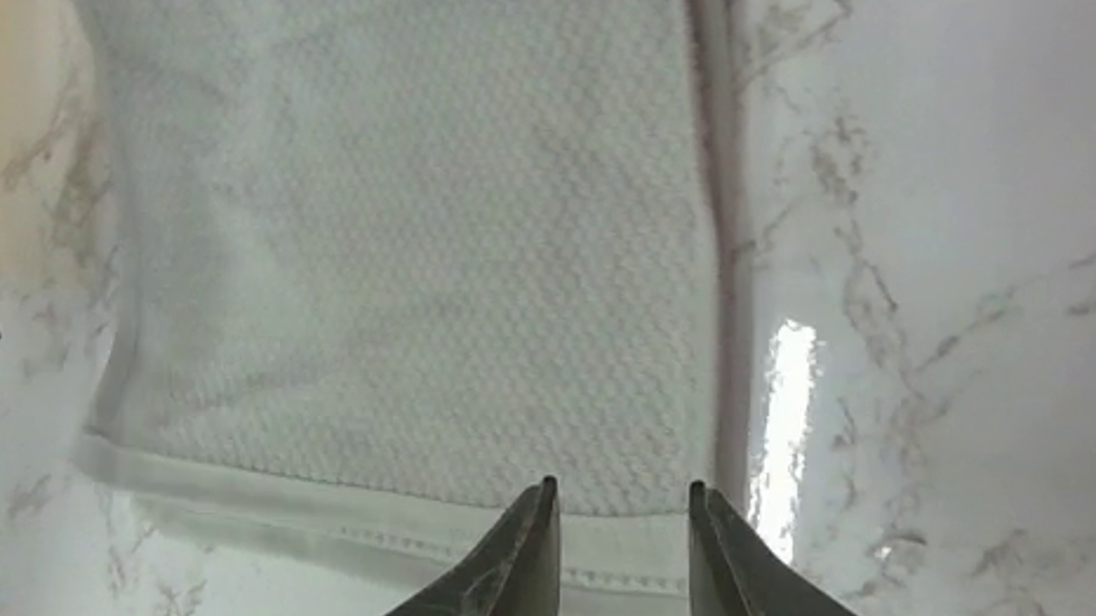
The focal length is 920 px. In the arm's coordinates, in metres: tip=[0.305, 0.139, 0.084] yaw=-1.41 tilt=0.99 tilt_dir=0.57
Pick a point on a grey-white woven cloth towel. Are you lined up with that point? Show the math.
Grey-white woven cloth towel: at (393, 43)
Going straight down, the gripper lands at: (788, 472)
Gap right in the picture ≈ -0.122 m
Gap up in the picture ≈ 0.123 m
Picture right, in the arm's axes = (cos(yaw), sin(yaw)) = (cos(-1.41), sin(-1.41)) = (0.160, -0.987)
Picture up, in the arm's axes = (-sin(yaw), cos(yaw)) = (0.987, 0.160)
Move = gap right × picture right + gap up × picture up = -0.122 × (0.160, -0.987) + 0.123 × (0.987, 0.160) = (0.102, 0.140) m
New position = tip + move = (0.305, 0.139) + (0.102, 0.140) = (0.407, 0.279) m
Length of the move = √(0.102² + 0.140²) = 0.173 m
Lined up (within 0.02 m)? 0.173 ≥ 0.02, so no
